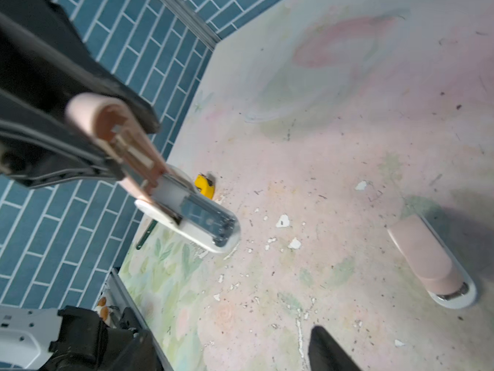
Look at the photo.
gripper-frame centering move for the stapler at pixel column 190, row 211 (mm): left: 19, up: 20
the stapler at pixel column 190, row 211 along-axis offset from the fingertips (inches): 2
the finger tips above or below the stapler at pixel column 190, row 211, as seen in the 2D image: below
